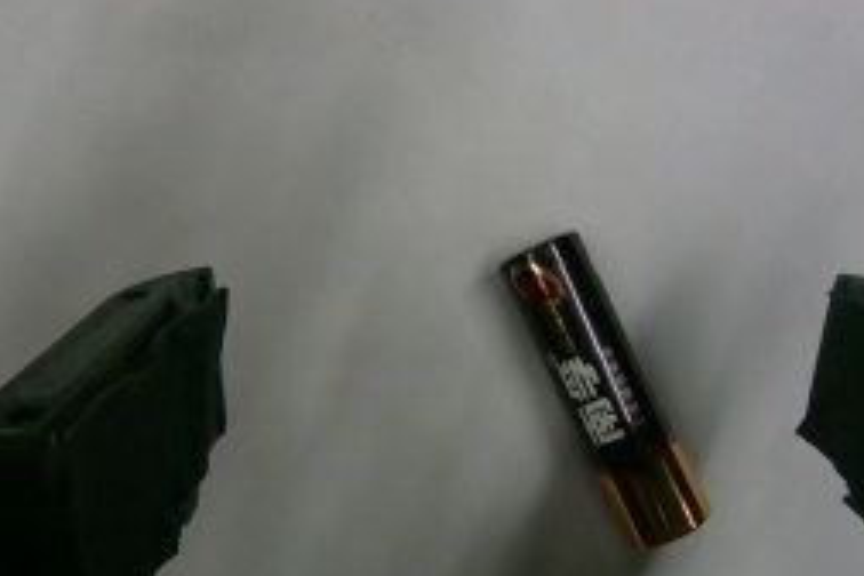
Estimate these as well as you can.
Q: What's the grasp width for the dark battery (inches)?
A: roughly 0.5 inches
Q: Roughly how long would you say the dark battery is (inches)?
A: roughly 1.9 inches
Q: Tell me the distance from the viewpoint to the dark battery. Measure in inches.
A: roughly 4.4 inches
